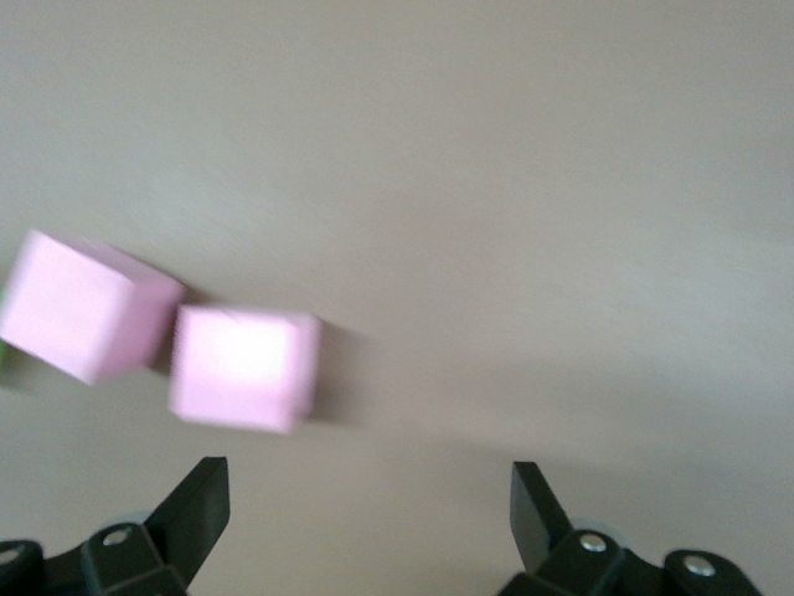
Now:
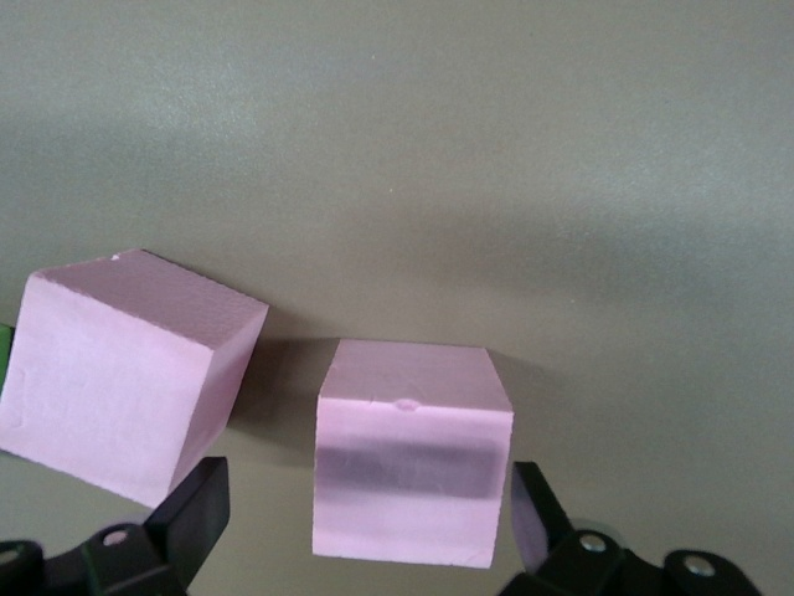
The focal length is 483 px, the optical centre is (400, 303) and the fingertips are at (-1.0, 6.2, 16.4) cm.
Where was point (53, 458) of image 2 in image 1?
[29, 344]
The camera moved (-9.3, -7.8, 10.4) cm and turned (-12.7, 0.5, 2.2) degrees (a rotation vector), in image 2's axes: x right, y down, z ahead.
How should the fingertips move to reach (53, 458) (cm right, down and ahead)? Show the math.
Match in image 1: (29, 344)
Lens distortion: small
Without the rotation = (29, 344) rotated by (12.7, -0.5, -2.2) degrees = (21, 251)
Disparity in y = 251 - 458 = -207 px
Pixels from centre = 251 - 303 = -52 px
Depth = (focal length · move down - pixels from centre · move ahead) / disparity = (483 · (-7.8) - (-52) · 10.4) / (-207) = (-3767.4 - (-540.8)) / (-207) = -3226.6 / (-207) = 15.6 cm
Right of the camera ≈ -11.4 cm
Down from the camera ≈ 5.1 cm
From the fingertips = (right, down, depth) - fingertips = (-11.4, 5.1, 15.6) - (-1.0, 6.2, 16.4) = (-10.4, -1.1, -0.8) cm
Between the fingers? no
